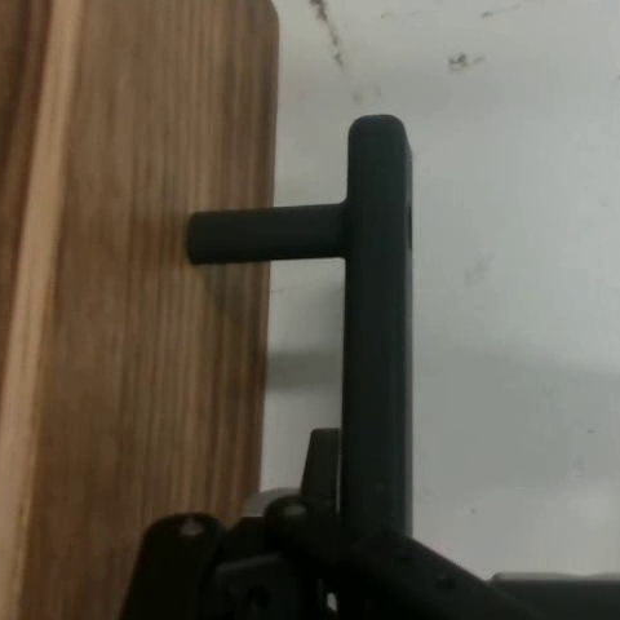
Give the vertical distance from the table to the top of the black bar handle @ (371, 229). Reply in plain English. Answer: Its top is 0.072m up.
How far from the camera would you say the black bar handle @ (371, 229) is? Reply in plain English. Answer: Depth: 0.186m.
